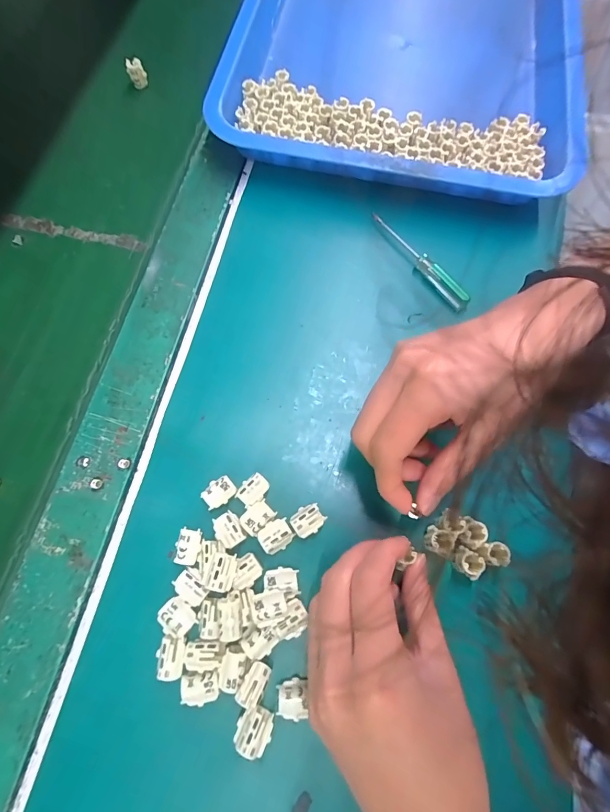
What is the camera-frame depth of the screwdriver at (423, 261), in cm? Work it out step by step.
Opposite edges: (372, 215), (465, 308)
Physical size across the view ≈ 11.5 cm
Size in the image = √((465 - 372)² + (308 - 215)²) = 132 px
Focal length ≈ 400 px
Distance = focal length · physical size / size in the image = 400 · 11.5 / 132 = 34.8 cm
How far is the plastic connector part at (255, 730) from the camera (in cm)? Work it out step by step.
Opposite edges: (260, 706), (247, 759)
Physical size across the view ≈ 3.2 cm
Size in the image = √((260 - 247)² + (759 - 706)²) = 55 px
Distance = focal length · physical size / size in the image = 400 · 3.2 / 55 = 23.3 cm
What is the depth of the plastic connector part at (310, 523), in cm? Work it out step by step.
Opposite edges: (293, 531), (320, 511)
Physical size across the view ≈ 2.3 cm
Size in the image = √((320 - 293)² + (531 - 511)²) = 34 px
Distance = focal length · physical size / size in the image = 400 · 2.3 / 34 = 27.1 cm
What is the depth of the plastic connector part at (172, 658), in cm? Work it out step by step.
Opposite edges: (172, 636), (167, 682)
Physical size across the view ≈ 2.8 cm
Size in the image = √((172 - 167)² + (682 - 636)²) = 46 px
Distance = focal length · physical size / size in the image = 400 · 2.8 / 46 = 24.3 cm
